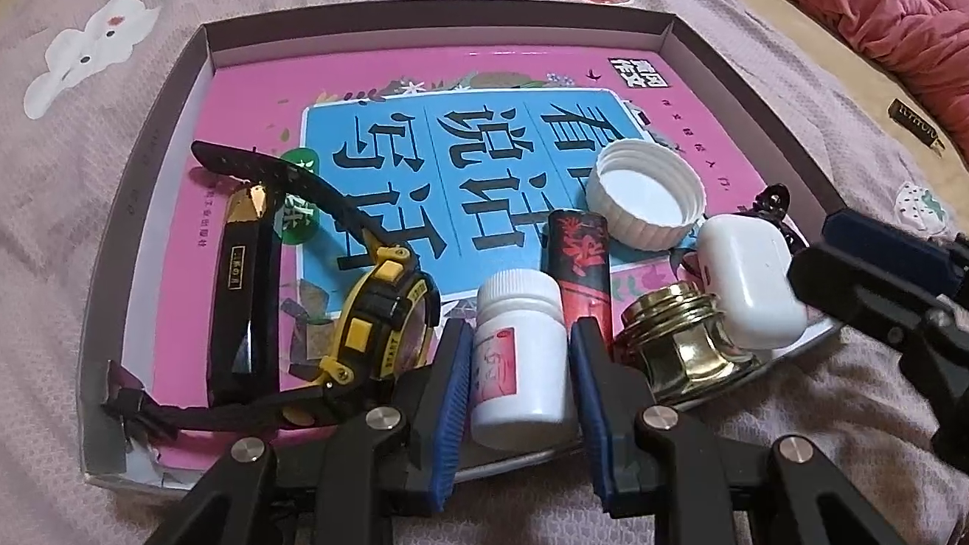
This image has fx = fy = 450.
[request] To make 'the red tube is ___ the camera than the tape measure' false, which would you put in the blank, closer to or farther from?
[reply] Closer to
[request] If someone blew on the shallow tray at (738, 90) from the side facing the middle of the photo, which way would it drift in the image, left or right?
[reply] Right
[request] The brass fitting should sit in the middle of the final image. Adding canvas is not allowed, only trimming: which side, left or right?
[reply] Left
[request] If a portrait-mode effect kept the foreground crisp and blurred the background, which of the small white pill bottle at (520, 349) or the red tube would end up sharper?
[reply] The small white pill bottle
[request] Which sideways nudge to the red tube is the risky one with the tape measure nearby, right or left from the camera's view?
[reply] Left
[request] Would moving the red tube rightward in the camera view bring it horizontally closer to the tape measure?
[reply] No
